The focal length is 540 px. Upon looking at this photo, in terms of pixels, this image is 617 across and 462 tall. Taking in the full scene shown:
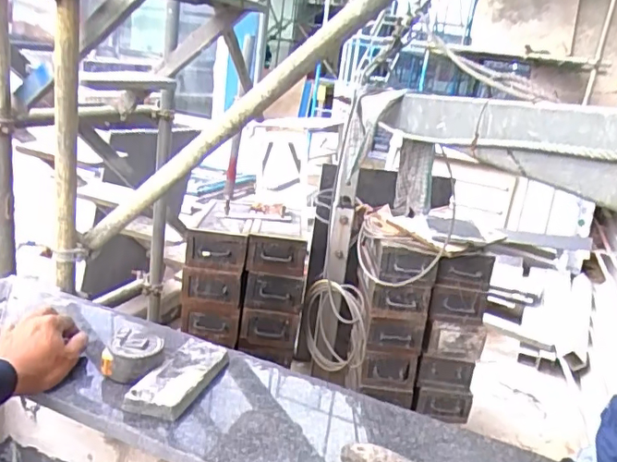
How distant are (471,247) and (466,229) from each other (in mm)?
88

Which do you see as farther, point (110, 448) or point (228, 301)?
point (228, 301)

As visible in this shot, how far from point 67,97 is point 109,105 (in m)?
0.588

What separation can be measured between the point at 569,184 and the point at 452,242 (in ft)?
5.154

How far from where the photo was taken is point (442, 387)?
2.186 metres

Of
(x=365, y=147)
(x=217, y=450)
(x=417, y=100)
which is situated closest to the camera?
(x=217, y=450)

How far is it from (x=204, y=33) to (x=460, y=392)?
1656 millimetres

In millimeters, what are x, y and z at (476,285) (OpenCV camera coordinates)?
(645, 208, 2081)

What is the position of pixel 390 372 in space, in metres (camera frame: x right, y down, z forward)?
(0.321, 0.557, 2.122)

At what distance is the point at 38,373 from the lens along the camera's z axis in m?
0.616

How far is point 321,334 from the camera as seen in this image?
2.068 m

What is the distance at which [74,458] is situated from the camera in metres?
0.714

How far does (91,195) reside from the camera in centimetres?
264.1

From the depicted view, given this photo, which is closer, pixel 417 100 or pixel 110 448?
pixel 110 448

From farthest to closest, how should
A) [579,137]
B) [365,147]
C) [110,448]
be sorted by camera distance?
[365,147] → [110,448] → [579,137]

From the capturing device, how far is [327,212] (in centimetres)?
231.6

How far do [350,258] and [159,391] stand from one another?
172.9cm

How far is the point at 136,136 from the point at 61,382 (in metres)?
1.865

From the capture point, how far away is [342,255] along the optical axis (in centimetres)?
225.6

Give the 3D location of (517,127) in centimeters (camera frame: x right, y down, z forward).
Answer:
(24.2, -11.9, 62.4)

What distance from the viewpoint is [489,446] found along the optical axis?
24.80 inches

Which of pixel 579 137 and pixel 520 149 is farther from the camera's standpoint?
pixel 520 149

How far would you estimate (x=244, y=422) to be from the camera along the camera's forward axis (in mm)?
622
